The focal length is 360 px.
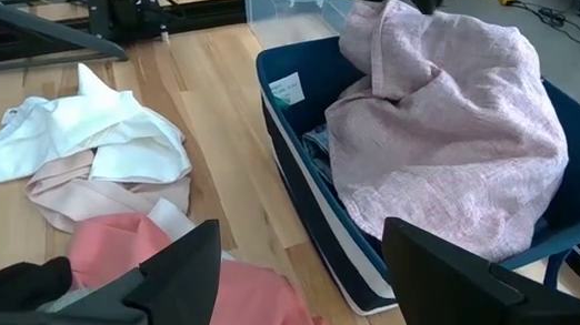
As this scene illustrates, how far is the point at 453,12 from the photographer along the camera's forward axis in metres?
2.74

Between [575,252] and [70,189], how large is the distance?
1.808 ft

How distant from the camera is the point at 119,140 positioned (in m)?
0.42

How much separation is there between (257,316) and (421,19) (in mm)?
300

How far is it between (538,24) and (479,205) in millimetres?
3125

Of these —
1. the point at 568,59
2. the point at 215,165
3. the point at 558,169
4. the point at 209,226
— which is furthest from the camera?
the point at 568,59

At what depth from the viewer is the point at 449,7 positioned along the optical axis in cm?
279.2

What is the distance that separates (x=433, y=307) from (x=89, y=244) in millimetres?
349

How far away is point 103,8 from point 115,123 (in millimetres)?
305

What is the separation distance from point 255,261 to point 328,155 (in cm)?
13.1

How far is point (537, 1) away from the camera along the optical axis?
9.720 ft

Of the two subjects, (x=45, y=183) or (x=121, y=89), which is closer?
(x=45, y=183)

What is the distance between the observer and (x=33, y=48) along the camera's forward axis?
571mm

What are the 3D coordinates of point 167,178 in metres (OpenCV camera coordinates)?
(-0.145, 0.018, 0.417)

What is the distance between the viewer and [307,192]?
1.083 feet

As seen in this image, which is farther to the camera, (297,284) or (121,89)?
(121,89)

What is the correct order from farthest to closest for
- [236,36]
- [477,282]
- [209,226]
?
1. [236,36]
2. [209,226]
3. [477,282]

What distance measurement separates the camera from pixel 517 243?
0.27m

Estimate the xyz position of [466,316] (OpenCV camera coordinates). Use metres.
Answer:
(0.033, 0.029, 0.069)

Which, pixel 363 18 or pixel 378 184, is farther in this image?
pixel 363 18

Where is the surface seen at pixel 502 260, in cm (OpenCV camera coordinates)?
(15.1, 7.0, 26.1)

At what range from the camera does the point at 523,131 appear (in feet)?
0.87

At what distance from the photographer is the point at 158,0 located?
651 mm
